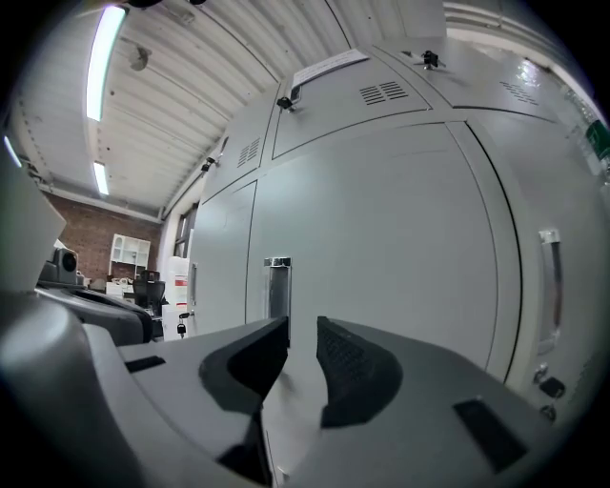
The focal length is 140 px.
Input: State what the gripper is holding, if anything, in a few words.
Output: Nothing; its jaws are open.
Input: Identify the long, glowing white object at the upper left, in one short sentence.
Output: It is a ceiling strip light.
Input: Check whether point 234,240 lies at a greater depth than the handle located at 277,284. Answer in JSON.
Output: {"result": true}
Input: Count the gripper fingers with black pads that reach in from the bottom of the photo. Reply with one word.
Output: Two
